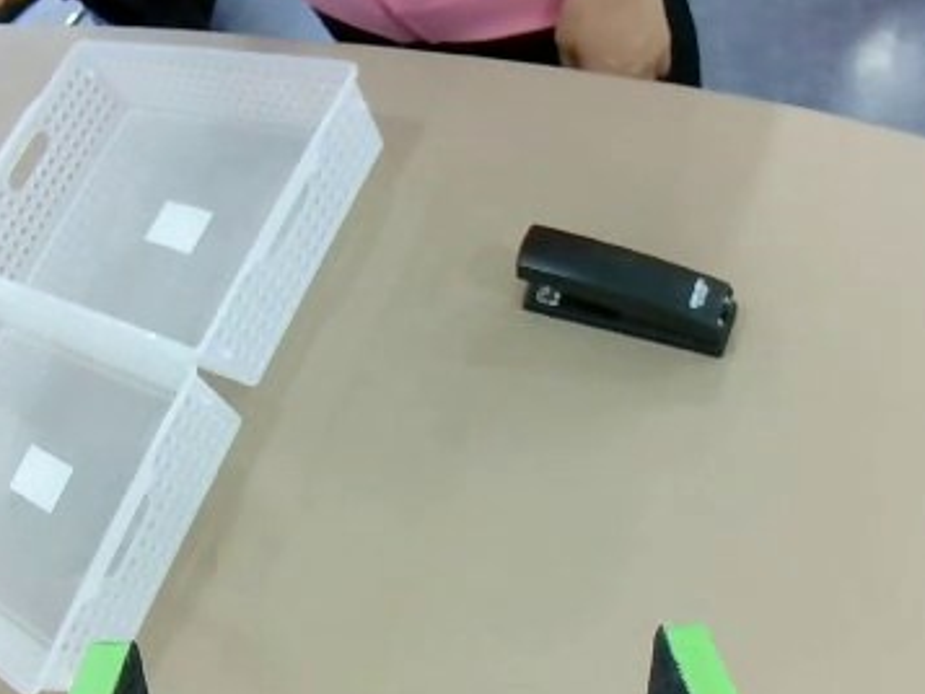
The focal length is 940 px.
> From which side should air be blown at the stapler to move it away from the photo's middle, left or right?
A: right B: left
B
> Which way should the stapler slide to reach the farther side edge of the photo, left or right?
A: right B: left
B
